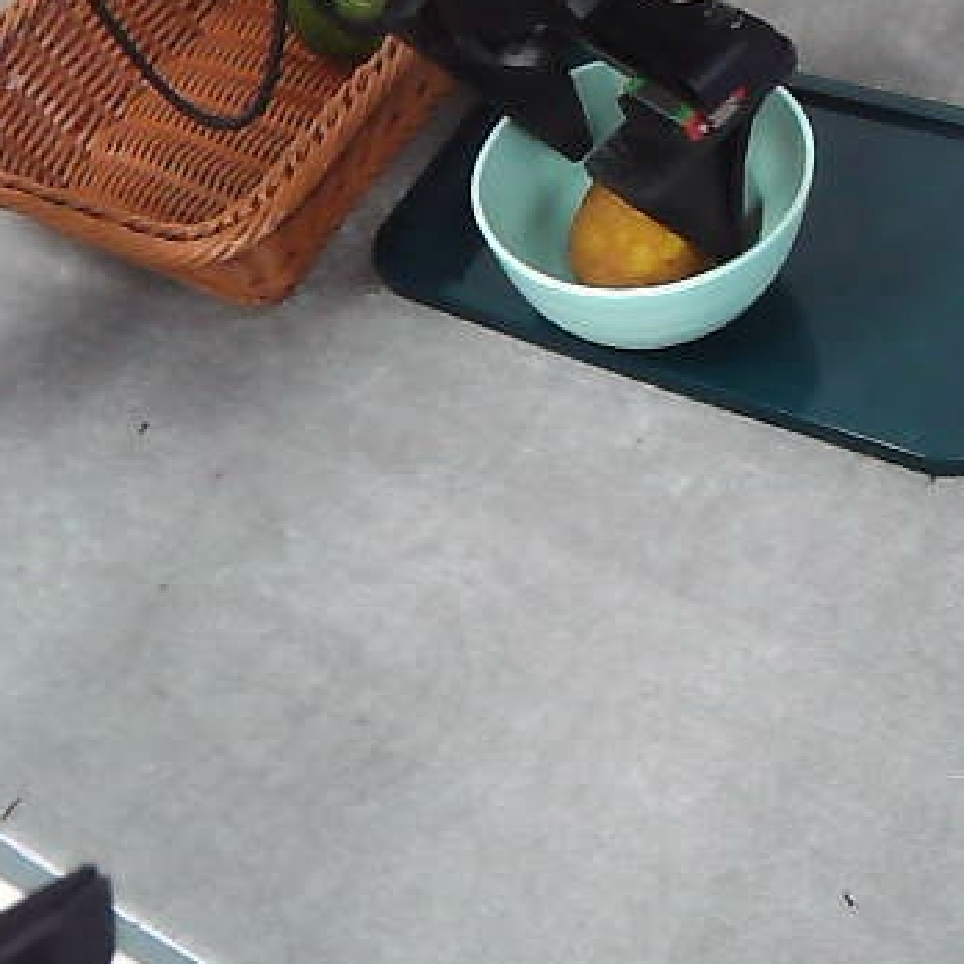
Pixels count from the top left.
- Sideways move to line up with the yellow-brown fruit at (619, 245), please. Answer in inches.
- It's 0.7 in right.
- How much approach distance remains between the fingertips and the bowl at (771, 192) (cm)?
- Roughly 36.3 cm.
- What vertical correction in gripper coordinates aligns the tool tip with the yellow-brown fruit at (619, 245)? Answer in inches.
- Move 1.2 in up.
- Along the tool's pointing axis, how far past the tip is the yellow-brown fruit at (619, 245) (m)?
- The yellow-brown fruit at (619, 245): 0.347 m.
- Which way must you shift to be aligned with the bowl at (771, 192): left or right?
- Hmm, right.
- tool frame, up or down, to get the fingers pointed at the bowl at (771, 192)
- Go up.
